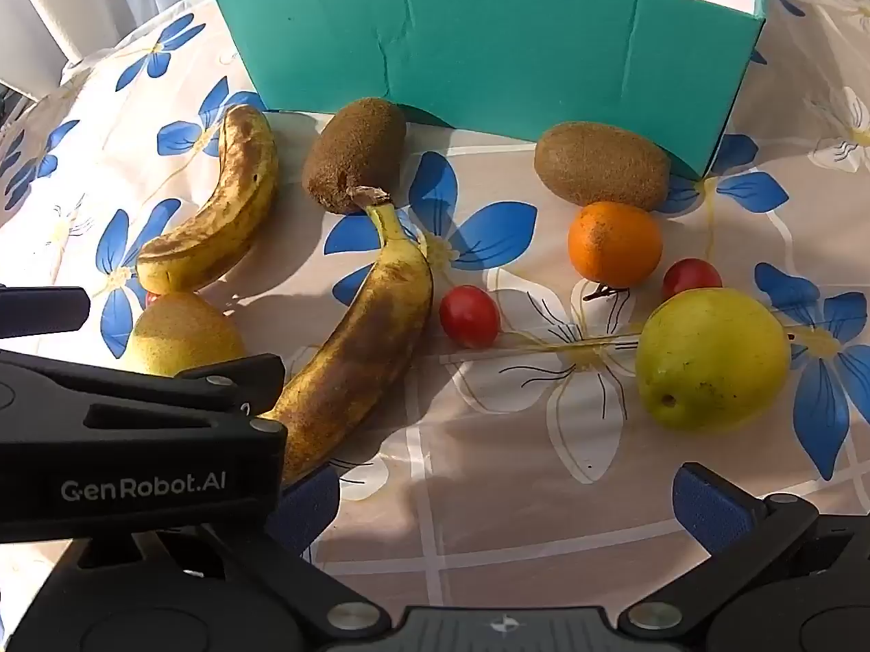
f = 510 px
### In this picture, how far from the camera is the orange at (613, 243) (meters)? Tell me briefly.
The distance from the camera to the orange at (613, 243) is 0.207 m.

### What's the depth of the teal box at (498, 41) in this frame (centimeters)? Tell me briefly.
The teal box at (498, 41) appears at a camera distance of 21.0 cm.

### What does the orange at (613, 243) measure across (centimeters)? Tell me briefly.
For the orange at (613, 243), the width is 4.1 cm.

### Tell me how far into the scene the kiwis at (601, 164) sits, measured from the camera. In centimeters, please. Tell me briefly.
Measured from the camera, the kiwis at (601, 164) is 22.4 cm away.

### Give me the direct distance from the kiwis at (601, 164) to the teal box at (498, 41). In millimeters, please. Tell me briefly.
The distance from the kiwis at (601, 164) to the teal box at (498, 41) is 77 mm.

